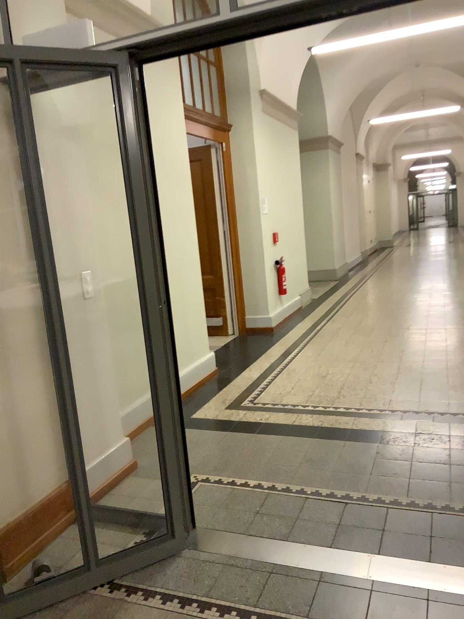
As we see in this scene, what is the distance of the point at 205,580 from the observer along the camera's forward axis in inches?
82.0

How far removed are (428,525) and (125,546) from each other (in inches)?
54.3

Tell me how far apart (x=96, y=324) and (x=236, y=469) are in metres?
1.43

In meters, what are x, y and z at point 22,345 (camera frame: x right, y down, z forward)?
(-0.89, 0.18, 2.19)

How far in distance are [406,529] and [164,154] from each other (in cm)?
327

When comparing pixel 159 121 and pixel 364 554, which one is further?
pixel 159 121

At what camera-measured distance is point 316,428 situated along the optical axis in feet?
11.4

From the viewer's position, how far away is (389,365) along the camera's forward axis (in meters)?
4.66

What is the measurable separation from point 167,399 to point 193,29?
150 cm

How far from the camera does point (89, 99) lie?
6.29 feet

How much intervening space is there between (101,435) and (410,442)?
72.6 inches

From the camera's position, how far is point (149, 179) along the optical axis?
6.90 feet

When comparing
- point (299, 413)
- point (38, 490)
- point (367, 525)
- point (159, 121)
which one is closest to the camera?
point (38, 490)

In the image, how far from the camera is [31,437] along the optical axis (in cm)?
216

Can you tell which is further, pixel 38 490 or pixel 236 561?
pixel 236 561

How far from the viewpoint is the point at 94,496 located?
212cm

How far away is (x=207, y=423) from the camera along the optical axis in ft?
12.4

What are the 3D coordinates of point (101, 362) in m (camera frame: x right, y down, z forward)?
(-0.53, 0.25, 2.11)

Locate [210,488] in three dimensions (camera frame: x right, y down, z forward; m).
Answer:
(-0.11, 1.01, 2.81)

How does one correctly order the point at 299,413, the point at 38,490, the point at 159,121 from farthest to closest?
the point at 159,121, the point at 299,413, the point at 38,490

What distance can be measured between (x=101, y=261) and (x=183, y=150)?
9.10ft

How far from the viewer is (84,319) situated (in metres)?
2.04

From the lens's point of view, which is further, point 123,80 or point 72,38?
point 72,38
